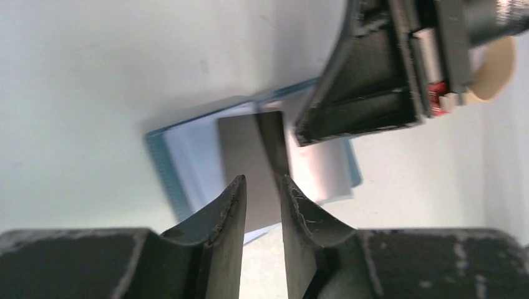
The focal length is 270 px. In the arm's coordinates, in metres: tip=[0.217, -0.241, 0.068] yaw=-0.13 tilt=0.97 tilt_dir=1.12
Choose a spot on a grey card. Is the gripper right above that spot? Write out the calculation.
Grey card: pixel (240, 146)
Spot straight below the gripper: (229, 175)
Offset right in the picture ≈ 0.003 m
Offset up in the picture ≈ 0.022 m
Picture right, in the arm's axes = (cos(yaw), sin(yaw)) = (cos(-0.13), sin(-0.13)) = (0.992, -0.130)
Picture up, in the arm's axes = (-sin(yaw), cos(yaw)) = (0.130, 0.992)
Move = offset right × picture right + offset up × picture up = 0.003 × (0.992, -0.130) + 0.022 × (0.130, 0.992) = (0.006, 0.021) m
New position = tip + move = (0.217, -0.241) + (0.006, 0.021) = (0.223, -0.220) m
Length of the move = √(0.006² + 0.021²) = 0.022 m
Lined up (within 0.02 m)? 0.022 ≥ 0.02, so no
